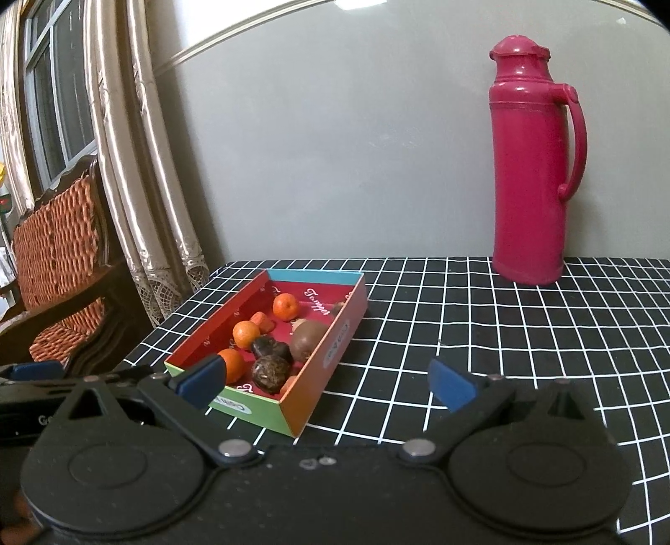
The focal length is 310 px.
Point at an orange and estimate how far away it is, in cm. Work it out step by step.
Pixel: (284, 307)
Opposite edges: (286, 293), (286, 321)
Size in pixels = 321 − 293 = 28 px
Real size ≈ 4.0 cm
Depth = focal length × real size ÷ size in pixels = 310 × 4.0 ÷ 28 = 44.3 cm
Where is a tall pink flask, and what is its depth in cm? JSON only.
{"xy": [534, 186], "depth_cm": 35.7}
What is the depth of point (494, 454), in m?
0.05
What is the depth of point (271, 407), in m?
0.26
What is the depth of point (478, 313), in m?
0.39
